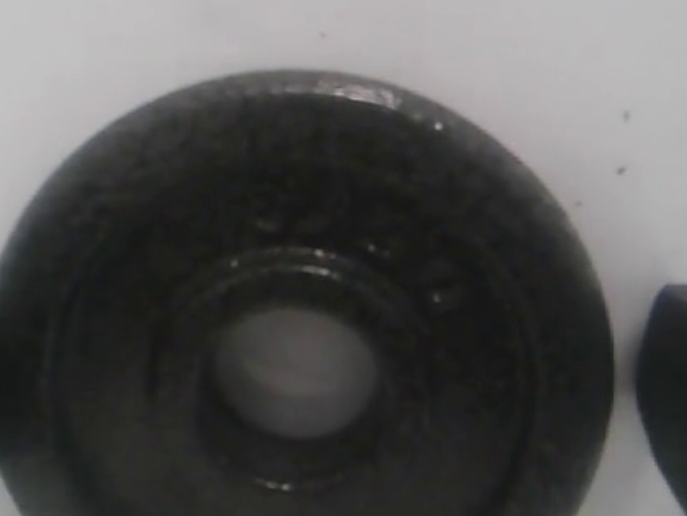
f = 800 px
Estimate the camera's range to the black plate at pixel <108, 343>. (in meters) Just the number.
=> 0.125
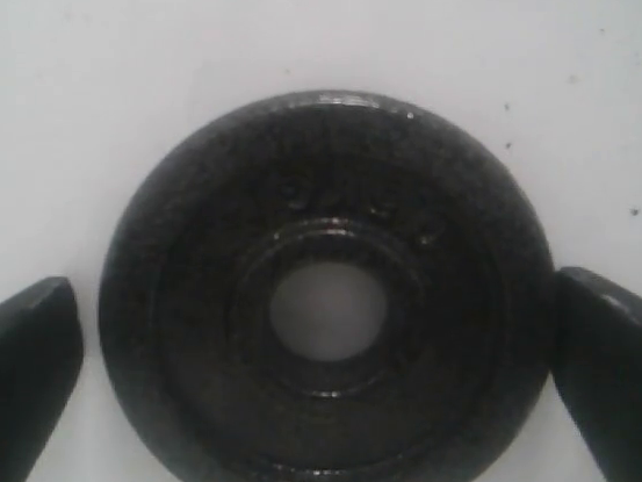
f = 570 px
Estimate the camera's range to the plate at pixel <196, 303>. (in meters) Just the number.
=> 0.124
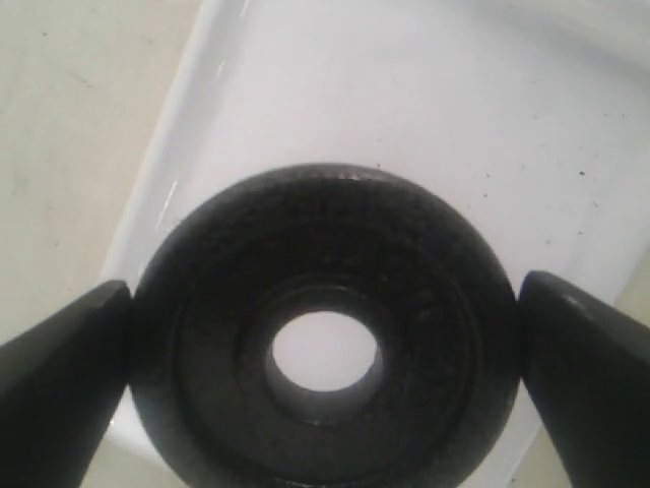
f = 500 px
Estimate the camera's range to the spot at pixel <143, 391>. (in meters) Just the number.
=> 0.104
